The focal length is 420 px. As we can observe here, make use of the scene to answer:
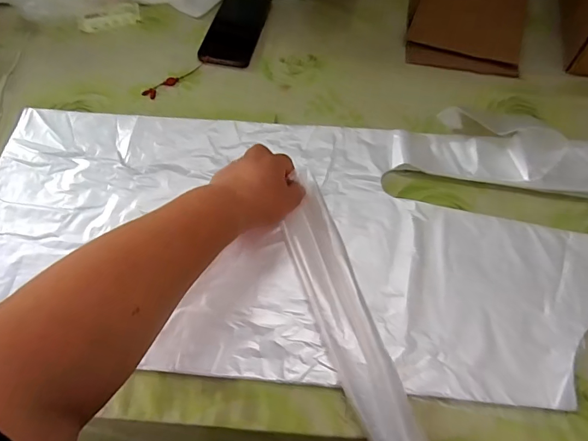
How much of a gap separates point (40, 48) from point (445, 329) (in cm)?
65.4

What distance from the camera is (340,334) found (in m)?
0.39

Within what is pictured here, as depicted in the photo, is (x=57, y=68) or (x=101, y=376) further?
(x=57, y=68)

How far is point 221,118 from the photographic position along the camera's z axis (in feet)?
1.76

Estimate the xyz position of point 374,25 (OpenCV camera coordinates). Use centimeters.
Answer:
(12.3, -30.3, 64.2)

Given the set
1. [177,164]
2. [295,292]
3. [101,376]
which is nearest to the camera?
[101,376]

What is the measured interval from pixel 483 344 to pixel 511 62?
40.8cm

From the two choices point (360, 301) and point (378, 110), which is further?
point (378, 110)

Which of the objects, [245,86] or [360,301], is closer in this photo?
[360,301]

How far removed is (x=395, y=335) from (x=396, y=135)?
0.807 ft

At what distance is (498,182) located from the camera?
50.3 cm

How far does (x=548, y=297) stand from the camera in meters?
0.43

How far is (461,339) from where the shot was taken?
1.359ft

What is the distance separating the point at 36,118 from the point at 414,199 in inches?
19.52

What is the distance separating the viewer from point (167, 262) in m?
0.29

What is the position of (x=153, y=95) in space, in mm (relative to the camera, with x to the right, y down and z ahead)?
(-195, -174, 561)

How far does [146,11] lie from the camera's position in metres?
0.63

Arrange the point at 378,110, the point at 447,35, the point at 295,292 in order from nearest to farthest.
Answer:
the point at 295,292, the point at 378,110, the point at 447,35

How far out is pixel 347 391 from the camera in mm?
380

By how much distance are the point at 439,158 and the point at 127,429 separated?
1.559ft

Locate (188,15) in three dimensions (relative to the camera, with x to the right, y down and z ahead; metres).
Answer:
(-0.166, -0.321, 0.631)

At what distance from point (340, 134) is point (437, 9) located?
0.28 metres

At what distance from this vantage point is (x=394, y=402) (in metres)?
0.36
